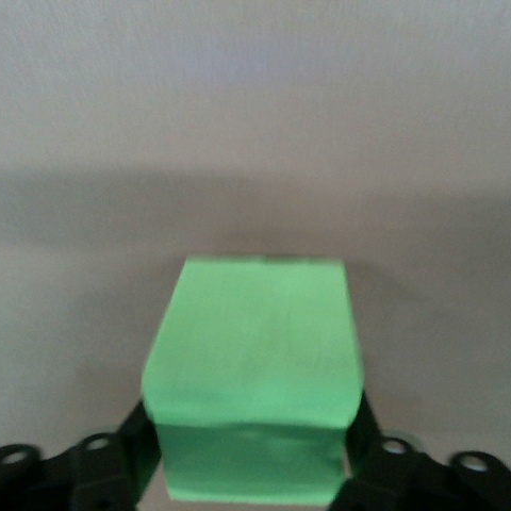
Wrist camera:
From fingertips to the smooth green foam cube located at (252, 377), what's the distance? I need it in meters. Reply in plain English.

The Euclidean distance from the gripper fingertips to the smooth green foam cube located at (252, 377) is 0.054 m.

